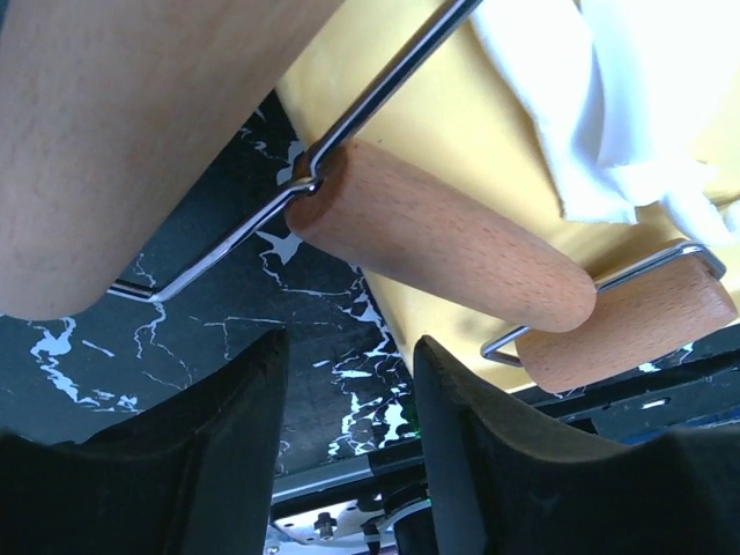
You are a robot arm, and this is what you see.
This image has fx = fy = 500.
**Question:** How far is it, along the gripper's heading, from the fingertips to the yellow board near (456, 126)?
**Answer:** 18 mm in the pointing direction.

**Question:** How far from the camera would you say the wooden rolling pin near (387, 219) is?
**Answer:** The depth is 90 mm.

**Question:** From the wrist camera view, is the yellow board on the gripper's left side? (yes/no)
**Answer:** no

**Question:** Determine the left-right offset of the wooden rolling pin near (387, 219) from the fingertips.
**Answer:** For the wooden rolling pin near (387, 219): 8 mm to the right.

